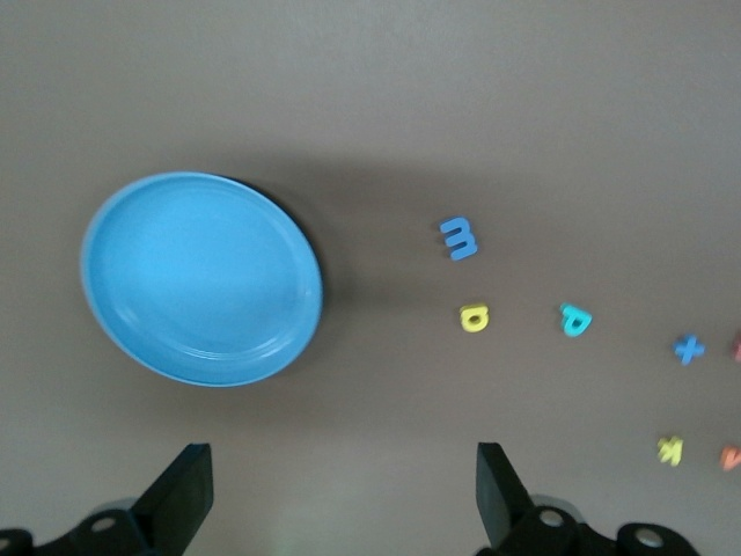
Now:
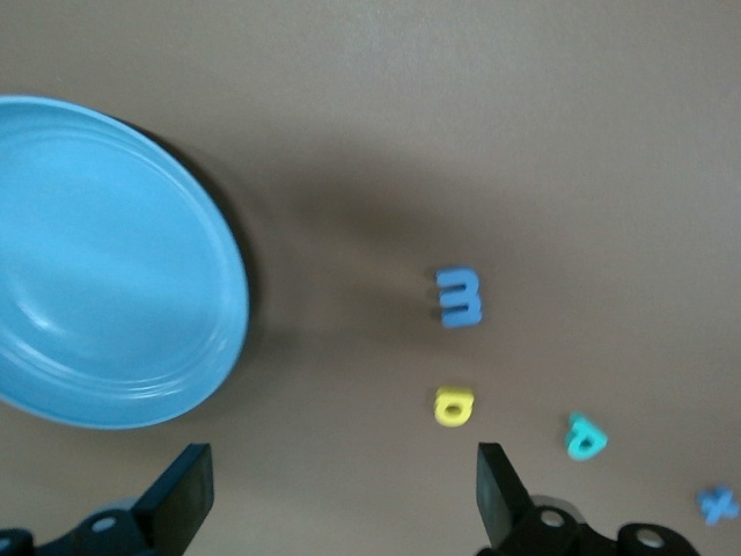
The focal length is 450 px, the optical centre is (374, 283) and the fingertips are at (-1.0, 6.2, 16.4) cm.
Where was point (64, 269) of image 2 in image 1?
[189, 284]
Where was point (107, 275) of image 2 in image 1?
[218, 280]
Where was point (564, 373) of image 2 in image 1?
[548, 275]
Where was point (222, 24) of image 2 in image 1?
[263, 97]
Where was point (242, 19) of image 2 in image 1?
[275, 90]
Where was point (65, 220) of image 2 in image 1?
[185, 250]
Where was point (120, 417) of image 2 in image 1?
[245, 376]
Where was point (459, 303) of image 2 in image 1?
[460, 241]
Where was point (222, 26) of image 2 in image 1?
[263, 98]
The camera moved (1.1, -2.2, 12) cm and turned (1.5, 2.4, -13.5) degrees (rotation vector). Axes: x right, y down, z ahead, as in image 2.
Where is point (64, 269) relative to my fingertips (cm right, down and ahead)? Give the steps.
Same point in image 1: (189, 284)
Lens distortion: small
Corrected for the turn = (189, 284) rotated by (-1.5, -2.4, 13.5) degrees = (171, 250)
Disparity in x = 171 - 64 = 107 px
Pixels from centre = 171 - 374 = -203 px
Depth = (focal length × move right - pixels from centre × move ahead) / disparity = (450 × 1.1 - (-203) × 12) / 107 = (495 - (-2436)) / 107 = 2931 / 107 = 27.4 cm
Right of the camera ≈ -19.1 cm
Down from the camera ≈ -0.9 cm
Offset = (right, down, depth) - fingertips = (-19.1, -0.9, 27.4) - (-1.0, 6.2, 16.4) = (-18.1, -7.1, 11.0) cm
If I closed now, would that point be between the fingertips? no
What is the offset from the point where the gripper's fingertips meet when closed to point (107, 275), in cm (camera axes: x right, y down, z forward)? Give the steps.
Same point in image 1: (218, 280)
Lens distortion: small
Corrected for the turn = (218, 280) rotated by (-1.5, -2.4, 13.5) degrees = (201, 253)
Disparity in x = 201 - 107 = 94 px
Pixels from centre = 201 - 374 = -173 px
Depth = (focal length × move right - pixels from centre × move ahead) / disparity = (450 × 1.1 - (-173) × 12) / 94 = (495 - (-2076)) / 94 = 2571 / 94 = 27.4 cm
Right of the camera = (x - centre x) × depth / focal length = (107 - 374) × 27.4 / 450 = -16.3 cm
Down from the camera = (y - centre y) × depth / focal length = (275 - 283) × 27.4 / 450 = -0.5 cm
Offset = (right, down, depth) - fingertips = (-16.3, -0.5, 27.4) - (-1.0, 6.2, 16.4) = (-15.3, -6.7, 11.0) cm
If I closed now, would that point be between the fingertips? no
